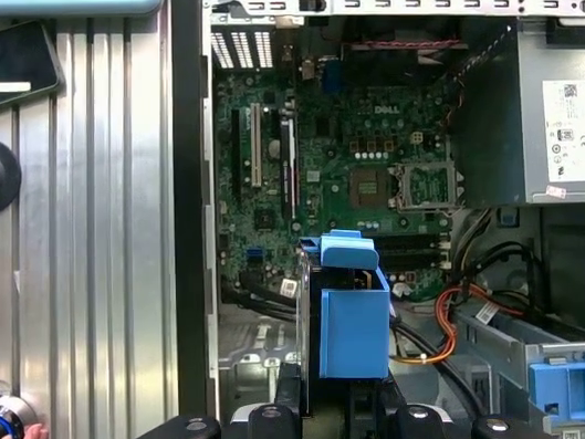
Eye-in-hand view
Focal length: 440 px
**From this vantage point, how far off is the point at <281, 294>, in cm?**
39.1

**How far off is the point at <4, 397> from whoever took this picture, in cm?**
46.7

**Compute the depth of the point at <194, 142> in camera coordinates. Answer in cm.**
30.5

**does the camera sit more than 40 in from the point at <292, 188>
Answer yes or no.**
no

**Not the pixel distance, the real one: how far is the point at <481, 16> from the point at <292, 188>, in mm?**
202

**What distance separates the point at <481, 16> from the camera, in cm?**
30.9

